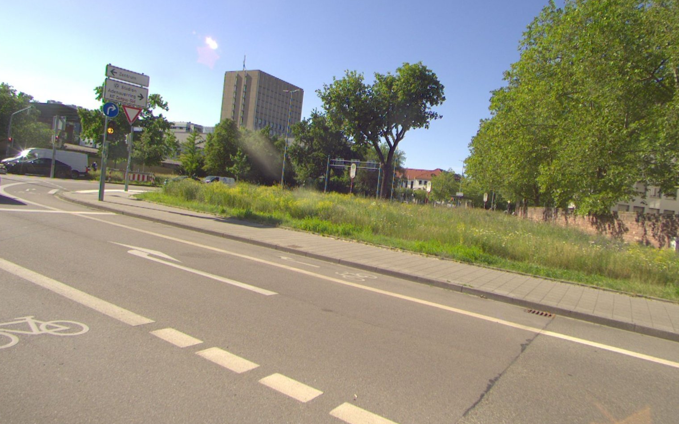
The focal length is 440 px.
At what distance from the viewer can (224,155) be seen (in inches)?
2922

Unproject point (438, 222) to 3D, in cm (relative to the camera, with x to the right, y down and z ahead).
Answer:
(413, 42, 1812)

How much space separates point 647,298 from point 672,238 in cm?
1910

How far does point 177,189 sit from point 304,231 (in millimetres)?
9363

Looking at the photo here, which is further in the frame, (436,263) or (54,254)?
(436,263)

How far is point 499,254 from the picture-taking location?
509 inches

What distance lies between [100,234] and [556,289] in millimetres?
10564

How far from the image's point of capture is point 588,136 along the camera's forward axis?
25734mm

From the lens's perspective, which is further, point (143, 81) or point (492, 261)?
point (143, 81)

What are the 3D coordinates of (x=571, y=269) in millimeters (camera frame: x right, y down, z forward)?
(6464, 1536, 11981)

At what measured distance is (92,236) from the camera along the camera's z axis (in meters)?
10.1

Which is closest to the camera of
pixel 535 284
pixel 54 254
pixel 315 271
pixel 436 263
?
pixel 54 254

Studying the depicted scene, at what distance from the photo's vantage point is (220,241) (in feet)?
39.4

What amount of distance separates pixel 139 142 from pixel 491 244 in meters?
59.6

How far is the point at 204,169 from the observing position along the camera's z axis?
7470cm

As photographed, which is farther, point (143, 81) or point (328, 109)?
point (328, 109)

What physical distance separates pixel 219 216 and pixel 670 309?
1417cm

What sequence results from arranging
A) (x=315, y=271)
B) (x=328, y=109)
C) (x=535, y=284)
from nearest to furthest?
(x=315, y=271) → (x=535, y=284) → (x=328, y=109)

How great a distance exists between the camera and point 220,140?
245 feet

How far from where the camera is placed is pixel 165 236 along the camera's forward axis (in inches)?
459

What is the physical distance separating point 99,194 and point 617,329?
22.5 metres

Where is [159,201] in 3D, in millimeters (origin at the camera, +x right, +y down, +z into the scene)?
(-7748, -436, 19370)

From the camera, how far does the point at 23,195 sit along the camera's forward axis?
17961mm
